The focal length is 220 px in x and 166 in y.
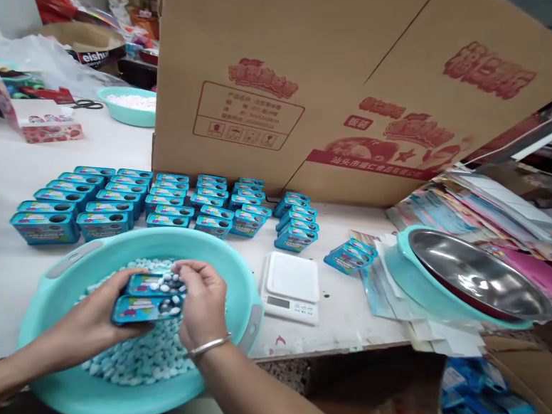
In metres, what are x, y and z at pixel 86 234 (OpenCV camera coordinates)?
(-0.381, 0.073, 0.413)

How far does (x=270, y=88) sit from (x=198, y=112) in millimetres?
170

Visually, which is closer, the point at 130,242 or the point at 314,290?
the point at 130,242

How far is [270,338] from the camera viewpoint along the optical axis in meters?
0.454

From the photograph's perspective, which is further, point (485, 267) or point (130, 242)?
point (485, 267)

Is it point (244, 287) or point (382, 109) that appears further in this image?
point (382, 109)

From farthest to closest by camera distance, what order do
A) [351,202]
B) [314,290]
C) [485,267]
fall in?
[351,202]
[485,267]
[314,290]

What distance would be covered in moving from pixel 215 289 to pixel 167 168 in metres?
0.472

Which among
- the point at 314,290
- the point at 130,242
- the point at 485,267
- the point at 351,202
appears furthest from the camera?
the point at 351,202

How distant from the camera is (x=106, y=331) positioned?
23.1 centimetres

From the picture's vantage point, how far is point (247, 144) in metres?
0.568

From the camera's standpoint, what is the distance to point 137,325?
269 millimetres

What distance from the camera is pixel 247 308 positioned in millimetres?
384

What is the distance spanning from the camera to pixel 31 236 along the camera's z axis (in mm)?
376

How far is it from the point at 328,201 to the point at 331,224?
0.411ft

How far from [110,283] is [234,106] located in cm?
48.3

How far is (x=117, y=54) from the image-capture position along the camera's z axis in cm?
131.9

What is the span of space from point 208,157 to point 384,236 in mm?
651

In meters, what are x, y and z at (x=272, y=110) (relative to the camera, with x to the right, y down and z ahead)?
(-0.010, -0.295, 0.493)

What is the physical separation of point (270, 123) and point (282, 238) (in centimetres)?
39.2

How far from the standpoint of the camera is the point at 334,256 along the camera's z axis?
632 millimetres

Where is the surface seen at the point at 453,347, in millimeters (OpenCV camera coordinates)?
(380, 400, 561)

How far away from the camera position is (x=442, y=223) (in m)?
0.841
